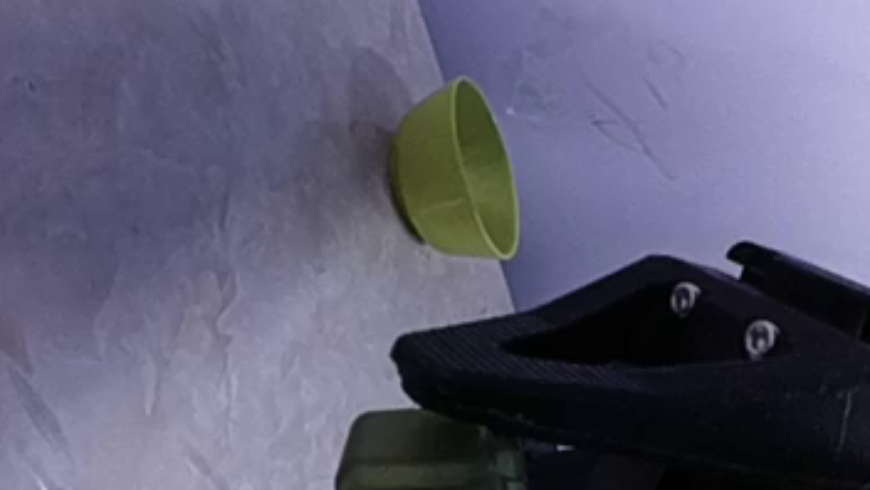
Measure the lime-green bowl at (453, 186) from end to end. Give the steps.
True size ≈ 9.4 cm
Opposite edges: (426, 100), (478, 255)
Size in the image = √((478 − 426)² + (255 − 100)²) = 163 px
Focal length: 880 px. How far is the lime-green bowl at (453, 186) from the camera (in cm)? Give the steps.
Depth = focal length × true size / size in the image = 880 × 9.4 / 163 = 50.7 cm
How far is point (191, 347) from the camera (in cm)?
30.3
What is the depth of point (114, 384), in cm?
26.1
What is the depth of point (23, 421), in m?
0.221
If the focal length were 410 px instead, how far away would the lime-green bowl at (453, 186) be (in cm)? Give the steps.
Depth = focal length × true size / size in the image = 410 × 9.4 / 163 = 23.6 cm
